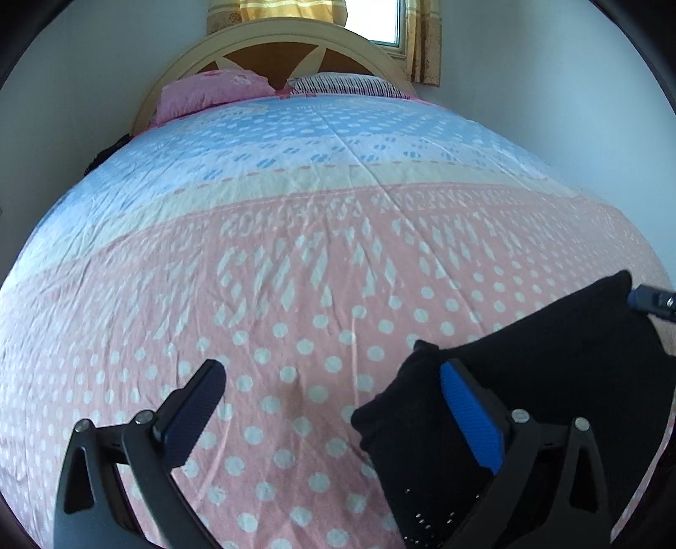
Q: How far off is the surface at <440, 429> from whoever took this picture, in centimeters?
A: around 9.0 centimeters
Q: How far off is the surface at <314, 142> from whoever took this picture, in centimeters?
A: around 40.4 centimeters
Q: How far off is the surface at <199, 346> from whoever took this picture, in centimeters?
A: around 14.7 centimeters
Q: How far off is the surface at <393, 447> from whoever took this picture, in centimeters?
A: around 9.4 centimeters
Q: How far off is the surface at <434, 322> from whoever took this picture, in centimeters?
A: around 15.8 centimeters
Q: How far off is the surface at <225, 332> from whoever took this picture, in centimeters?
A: around 15.4 centimeters
